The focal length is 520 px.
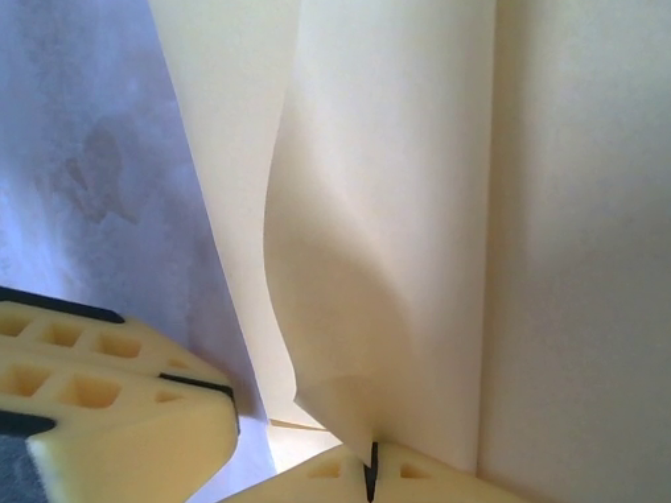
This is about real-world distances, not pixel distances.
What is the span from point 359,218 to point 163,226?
0.069 meters

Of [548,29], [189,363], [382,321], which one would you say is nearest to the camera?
[548,29]

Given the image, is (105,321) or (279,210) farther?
(105,321)

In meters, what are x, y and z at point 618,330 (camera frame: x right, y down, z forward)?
(0.034, 0.009, 0.060)

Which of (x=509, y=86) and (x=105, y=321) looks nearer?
(x=509, y=86)

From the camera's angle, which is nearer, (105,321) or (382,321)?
(382,321)

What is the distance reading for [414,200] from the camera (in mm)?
77

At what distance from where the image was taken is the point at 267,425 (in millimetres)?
118

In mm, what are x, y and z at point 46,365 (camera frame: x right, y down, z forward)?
(-57, 22, 104)

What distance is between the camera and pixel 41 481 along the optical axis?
0.286 ft

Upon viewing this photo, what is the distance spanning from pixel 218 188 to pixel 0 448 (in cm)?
6.1

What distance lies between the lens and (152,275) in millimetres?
146

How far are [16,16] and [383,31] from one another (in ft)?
0.513

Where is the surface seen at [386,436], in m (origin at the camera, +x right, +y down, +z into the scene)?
(0.009, 0.033, 0.091)

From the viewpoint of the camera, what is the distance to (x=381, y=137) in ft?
0.256

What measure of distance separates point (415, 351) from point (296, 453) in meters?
0.045

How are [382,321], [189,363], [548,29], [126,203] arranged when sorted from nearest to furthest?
[548,29], [382,321], [189,363], [126,203]

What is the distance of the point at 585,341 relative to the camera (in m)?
0.063

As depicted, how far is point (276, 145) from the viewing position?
9.7 centimetres

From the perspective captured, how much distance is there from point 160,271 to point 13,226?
0.129 meters

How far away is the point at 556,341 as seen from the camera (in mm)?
65

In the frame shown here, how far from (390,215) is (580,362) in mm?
34

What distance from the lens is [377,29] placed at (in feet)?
0.242
